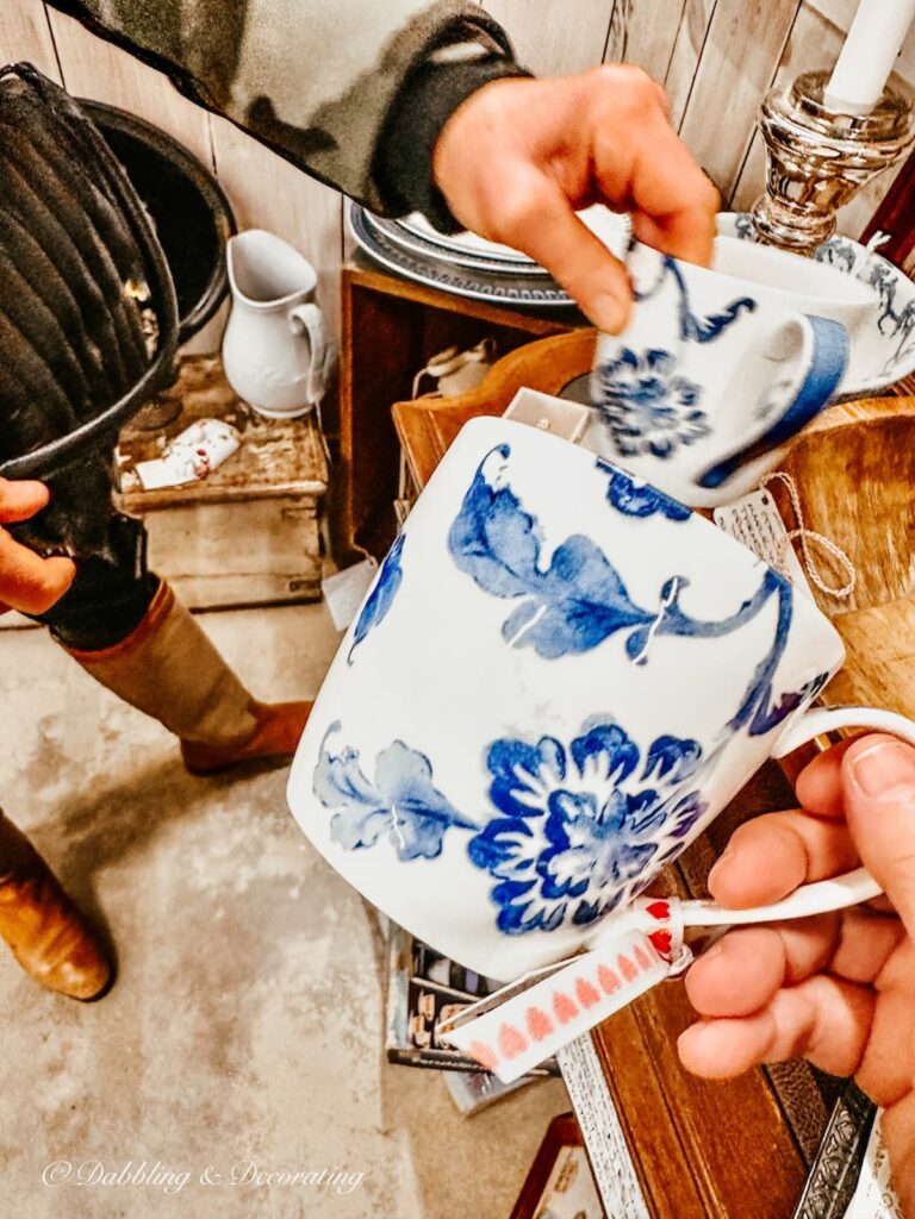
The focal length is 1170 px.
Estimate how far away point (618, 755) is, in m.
0.582
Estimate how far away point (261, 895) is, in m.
1.294
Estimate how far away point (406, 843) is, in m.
0.626
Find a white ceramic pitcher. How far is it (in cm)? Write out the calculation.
Location: (273, 326)
Opposite edges: (261, 230), (286, 417)
Size in the image = √((286 − 261)² + (417 − 230)²) = 189 px
Actual size ≈ 22.3 cm
Depth = focal length × actual size ÷ size in the image = 1170 × 22.3 ÷ 189 = 138.0 cm
